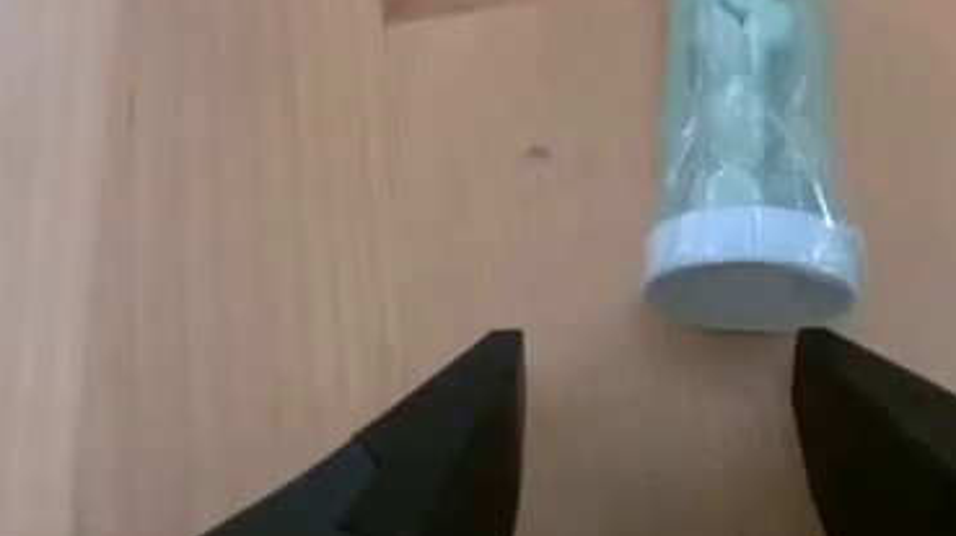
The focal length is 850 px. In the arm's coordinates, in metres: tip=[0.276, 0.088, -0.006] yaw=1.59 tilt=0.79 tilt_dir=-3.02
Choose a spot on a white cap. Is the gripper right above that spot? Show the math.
White cap: pixel (755, 268)
Where the gripper would land: (680, 387)
Offset right in the picture ≈ 0.009 m
Offset up in the picture ≈ 0.007 m
Picture right, in the arm's axes = (cos(yaw), sin(yaw)) = (cos(1.59), sin(1.59)) = (-0.019, 1.000)
Picture up, in the arm's axes = (-sin(yaw), cos(yaw)) = (-1.000, -0.019)
Move = offset right * picture right + offset up * picture up = 0.009 * (-0.019, 1.000) + 0.007 * (-1.000, -0.019) = (-0.007, 0.009) m
Target = tip + move = (0.276, 0.088) + (-0.007, 0.009) = (0.269, 0.097) m
Distance to move = sqrt((-0.007)^2 + 0.009^2) = 0.011 m
Lined up (within 0.02 m)? 0.011 < 0.02, so yes
